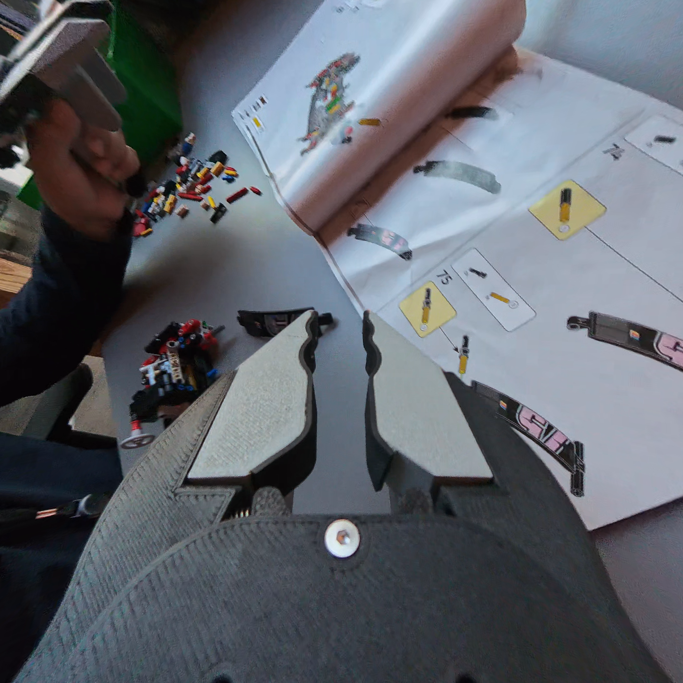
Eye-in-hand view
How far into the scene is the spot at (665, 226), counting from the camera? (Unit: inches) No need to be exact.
5 in

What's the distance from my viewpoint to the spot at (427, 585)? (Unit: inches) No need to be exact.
2 in

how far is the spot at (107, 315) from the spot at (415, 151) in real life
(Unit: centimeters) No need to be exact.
44 cm

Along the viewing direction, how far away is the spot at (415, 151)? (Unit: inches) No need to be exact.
9 in

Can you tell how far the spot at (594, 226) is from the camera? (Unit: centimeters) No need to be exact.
15 cm

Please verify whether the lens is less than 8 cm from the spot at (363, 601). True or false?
true

